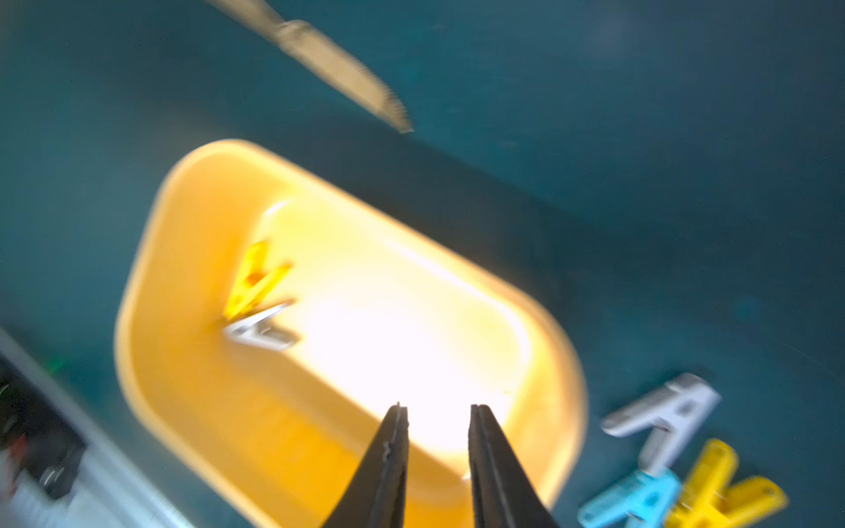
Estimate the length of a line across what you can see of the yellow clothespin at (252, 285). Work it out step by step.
True size ≈ 2.6 cm
Edge pixels: (238, 271), (264, 296)
Size in pixels = sqrt((264 - 238)^2 + (296 - 271)^2) = 36 px
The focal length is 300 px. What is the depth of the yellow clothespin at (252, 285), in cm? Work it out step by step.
Depth = focal length * true size / size in pixels = 300 * 2.6 / 36 = 21.7 cm
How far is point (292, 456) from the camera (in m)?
0.181
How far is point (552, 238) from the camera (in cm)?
18.2
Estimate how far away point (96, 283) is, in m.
0.280
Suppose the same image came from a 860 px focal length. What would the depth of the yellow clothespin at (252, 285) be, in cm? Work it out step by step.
Depth = focal length * true size / size in pixels = 860 * 2.6 / 36 = 62.1 cm
